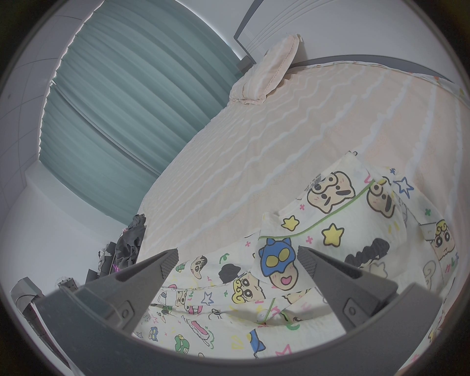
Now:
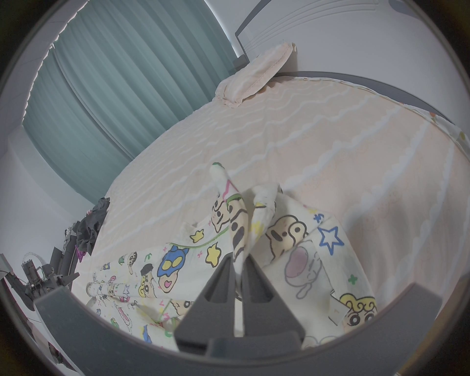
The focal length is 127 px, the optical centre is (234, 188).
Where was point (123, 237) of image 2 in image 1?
[175, 246]
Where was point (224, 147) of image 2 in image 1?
[273, 137]
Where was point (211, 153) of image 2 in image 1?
[260, 145]
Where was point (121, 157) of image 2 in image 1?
[146, 175]
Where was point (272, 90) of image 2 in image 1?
[292, 81]
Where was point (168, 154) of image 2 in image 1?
[204, 159]
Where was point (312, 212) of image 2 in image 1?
[387, 168]
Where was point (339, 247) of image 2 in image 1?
[411, 191]
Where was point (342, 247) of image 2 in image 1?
[413, 191]
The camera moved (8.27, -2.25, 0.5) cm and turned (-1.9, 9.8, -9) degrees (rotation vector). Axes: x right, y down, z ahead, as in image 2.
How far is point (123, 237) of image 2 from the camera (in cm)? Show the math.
Same point in image 1: (175, 246)
Lens distortion: too large to triangulate
Estimated depth ≈ 27.4 cm
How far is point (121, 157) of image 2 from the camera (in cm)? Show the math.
Same point in image 1: (146, 175)
Lens distortion: too large to triangulate
Estimated depth ≈ 133.4 cm
